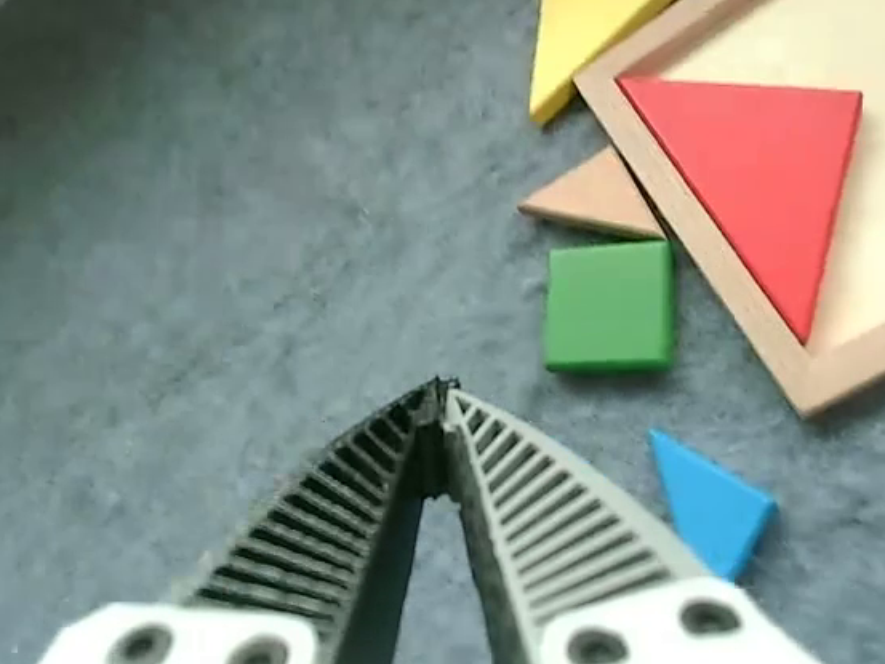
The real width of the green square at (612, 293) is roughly 4 cm.
